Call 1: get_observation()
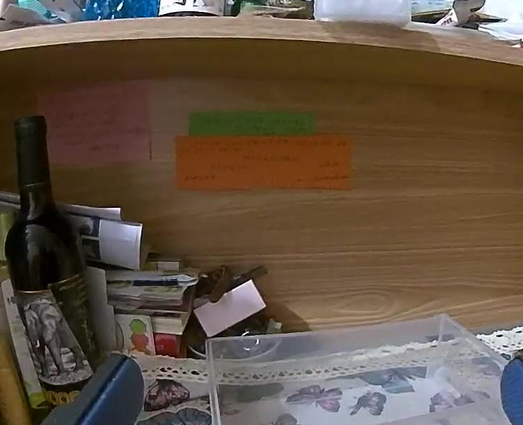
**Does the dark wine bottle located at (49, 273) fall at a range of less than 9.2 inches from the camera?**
Nope.

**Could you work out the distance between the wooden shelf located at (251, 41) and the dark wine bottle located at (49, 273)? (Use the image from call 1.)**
8.9 inches.

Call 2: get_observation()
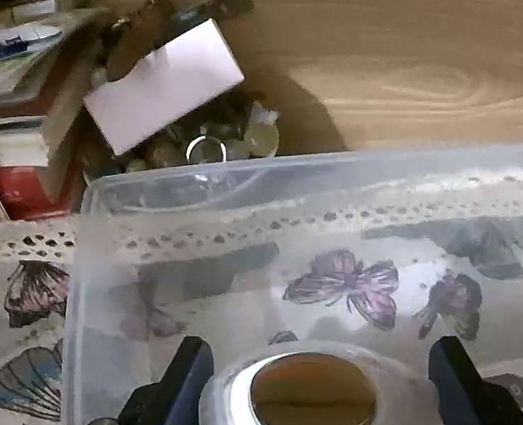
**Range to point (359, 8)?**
9.4 inches.

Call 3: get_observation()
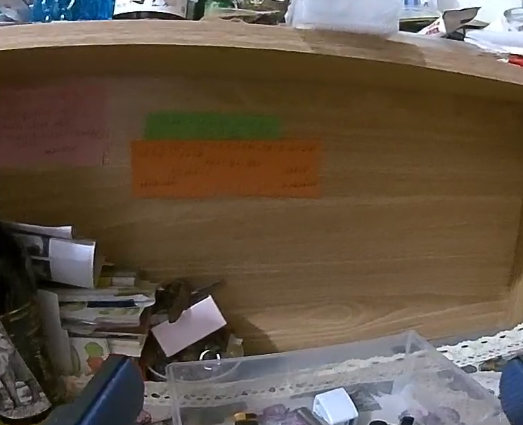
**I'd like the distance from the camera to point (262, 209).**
18.9 inches.

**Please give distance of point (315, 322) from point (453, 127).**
11.8 inches.

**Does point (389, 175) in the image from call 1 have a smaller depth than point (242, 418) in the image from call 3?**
Nope.

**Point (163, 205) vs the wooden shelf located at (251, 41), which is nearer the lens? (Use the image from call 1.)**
The wooden shelf located at (251, 41).

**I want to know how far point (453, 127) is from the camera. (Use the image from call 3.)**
19.6 inches.

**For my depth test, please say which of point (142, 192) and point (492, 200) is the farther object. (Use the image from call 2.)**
Point (492, 200).

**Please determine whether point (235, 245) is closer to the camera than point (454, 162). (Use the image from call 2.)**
Nope.

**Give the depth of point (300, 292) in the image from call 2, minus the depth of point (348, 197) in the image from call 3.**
-11.5 inches.

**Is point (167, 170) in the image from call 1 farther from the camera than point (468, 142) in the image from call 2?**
Yep.

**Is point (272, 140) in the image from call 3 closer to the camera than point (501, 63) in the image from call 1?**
Nope.

